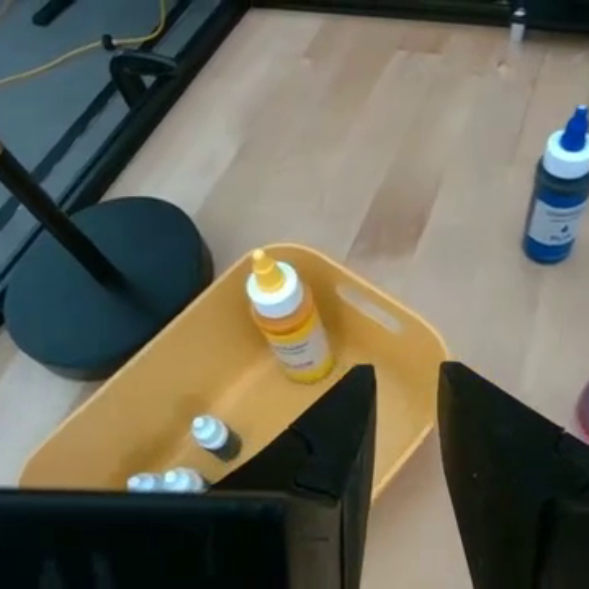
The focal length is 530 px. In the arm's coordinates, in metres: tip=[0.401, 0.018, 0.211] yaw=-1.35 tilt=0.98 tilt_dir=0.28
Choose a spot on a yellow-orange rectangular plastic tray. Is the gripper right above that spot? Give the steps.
Yellow-orange rectangular plastic tray: pixel (202, 370)
Going straight down, the gripper lands at: (407, 571)
Offset right in the image ≈ -0.116 m
Offset up in the image ≈ 0.106 m
Image right, in the arm's axes = (cos(yaw), sin(yaw)) = (cos(-1.35), sin(-1.35)) = (0.219, -0.976)
Image up, in the arm's axes = (-sin(yaw), cos(yaw)) = (0.976, 0.219)
Move = offset right · image right + offset up · image up = -0.116 · (0.219, -0.976) + 0.106 · (0.976, 0.219) = (0.078, 0.136) m
Goal = tip + move = (0.401, 0.018) + (0.078, 0.136) = (0.479, 0.154) m
Length of the move = √(0.078² + 0.136²) = 0.157 m
Lined up (within 0.02 m)? 0.157 ≥ 0.02, so no
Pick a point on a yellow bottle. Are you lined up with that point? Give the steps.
Yellow bottle: pixel (285, 313)
Going straight down, the gripper lands at: (407, 571)
Offset right in the image ≈ -0.055 m
Offset up in the image ≈ 0.109 m
Image right, in the arm's axes = (cos(yaw), sin(yaw)) = (cos(-1.35), sin(-1.35)) = (0.219, -0.976)
Image up, in the arm's axes = (-sin(yaw), cos(yaw)) = (0.976, 0.219)
Move = offset right · image right + offset up · image up = -0.055 · (0.219, -0.976) + 0.109 · (0.976, 0.219) = (0.094, 0.078) m
Goal = tip + move = (0.401, 0.018) + (0.094, 0.078) = (0.495, 0.096) m
Length of the move = √(0.094² + 0.078²) = 0.122 m
Lined up (within 0.02 m)? 0.122 ≥ 0.02, so no
